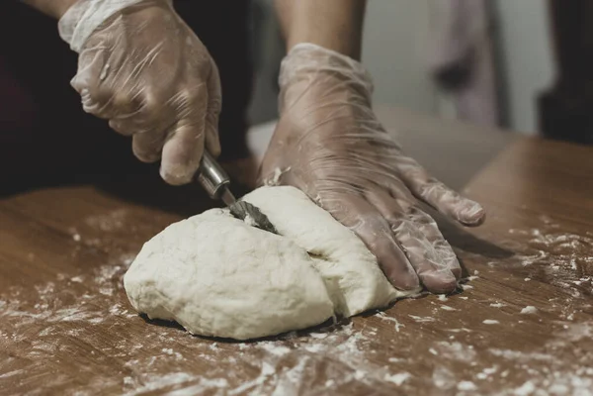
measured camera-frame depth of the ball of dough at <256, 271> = 64.0 cm
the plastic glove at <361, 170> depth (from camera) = 74.2 cm
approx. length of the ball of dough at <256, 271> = 18.3 cm
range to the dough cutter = 72.7 cm
